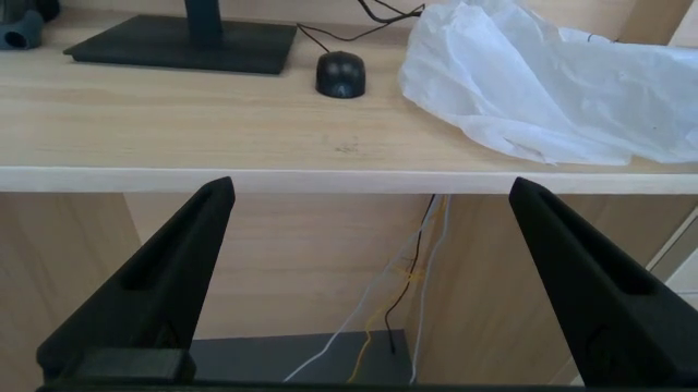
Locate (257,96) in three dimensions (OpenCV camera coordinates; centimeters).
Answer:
(-7.8, -9.4, 31.2)

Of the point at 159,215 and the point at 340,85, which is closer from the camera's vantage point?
the point at 340,85

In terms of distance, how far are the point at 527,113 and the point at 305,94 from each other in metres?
0.187

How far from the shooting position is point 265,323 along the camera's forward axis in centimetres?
105.5

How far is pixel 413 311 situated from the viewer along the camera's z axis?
1025 mm

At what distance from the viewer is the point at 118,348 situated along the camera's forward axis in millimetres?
64

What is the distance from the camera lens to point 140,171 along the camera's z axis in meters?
0.219

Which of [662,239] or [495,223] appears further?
[495,223]

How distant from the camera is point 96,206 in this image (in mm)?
642

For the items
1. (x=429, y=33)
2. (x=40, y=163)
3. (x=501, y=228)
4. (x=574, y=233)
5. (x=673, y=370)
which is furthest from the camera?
(x=501, y=228)

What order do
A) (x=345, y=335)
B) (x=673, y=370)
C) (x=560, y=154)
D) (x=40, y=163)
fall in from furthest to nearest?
1. (x=345, y=335)
2. (x=560, y=154)
3. (x=40, y=163)
4. (x=673, y=370)

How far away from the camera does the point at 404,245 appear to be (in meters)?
0.896

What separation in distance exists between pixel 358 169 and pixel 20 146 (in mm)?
225

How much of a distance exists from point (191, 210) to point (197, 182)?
0.128m

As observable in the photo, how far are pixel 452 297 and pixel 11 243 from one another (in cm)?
78.7

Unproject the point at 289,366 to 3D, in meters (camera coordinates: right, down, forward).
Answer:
(-0.163, 0.470, 1.010)

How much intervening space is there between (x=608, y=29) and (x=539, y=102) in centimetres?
62.3

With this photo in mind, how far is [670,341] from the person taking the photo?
68 millimetres

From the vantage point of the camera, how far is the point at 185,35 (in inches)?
16.10

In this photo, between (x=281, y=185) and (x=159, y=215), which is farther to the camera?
(x=159, y=215)

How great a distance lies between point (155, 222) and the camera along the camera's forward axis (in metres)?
0.781

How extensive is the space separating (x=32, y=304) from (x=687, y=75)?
0.771m

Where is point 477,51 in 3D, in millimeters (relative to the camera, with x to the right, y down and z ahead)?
(103, -119, 274)
